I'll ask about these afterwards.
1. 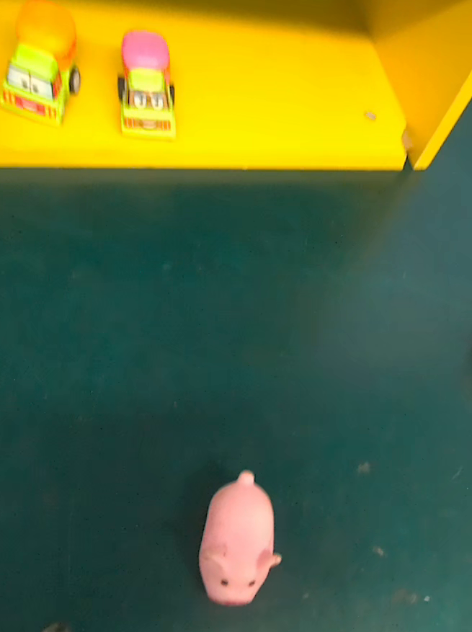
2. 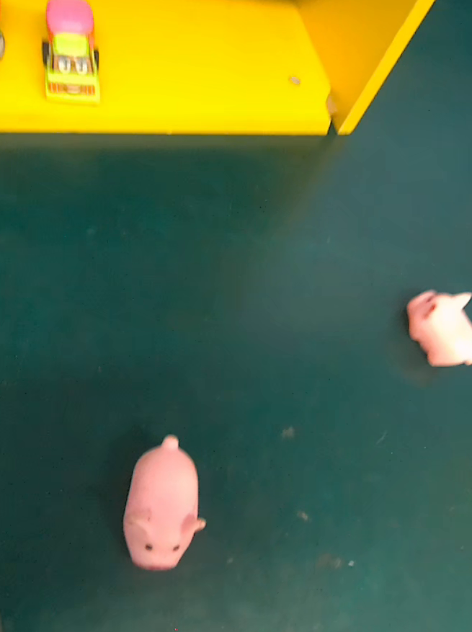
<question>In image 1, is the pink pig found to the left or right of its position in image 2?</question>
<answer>right</answer>
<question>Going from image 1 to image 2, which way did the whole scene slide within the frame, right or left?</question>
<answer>left</answer>
